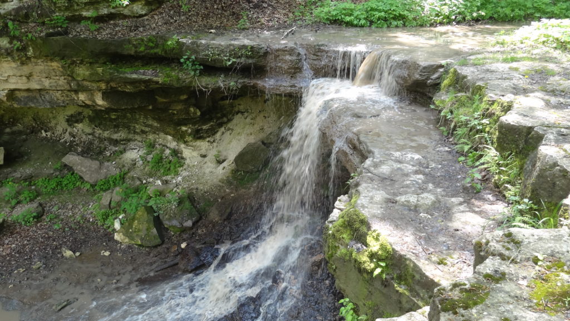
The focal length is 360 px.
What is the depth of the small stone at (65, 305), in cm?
617.2
